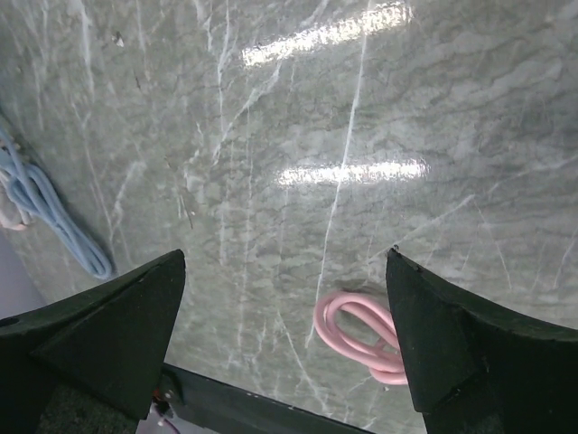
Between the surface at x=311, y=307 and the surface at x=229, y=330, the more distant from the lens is the surface at x=229, y=330.
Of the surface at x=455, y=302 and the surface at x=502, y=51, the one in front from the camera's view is the surface at x=455, y=302.
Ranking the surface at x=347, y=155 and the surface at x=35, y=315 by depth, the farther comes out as the surface at x=347, y=155.
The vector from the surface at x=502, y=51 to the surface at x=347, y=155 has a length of 10.3 cm.
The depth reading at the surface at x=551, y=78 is 17.1 cm.
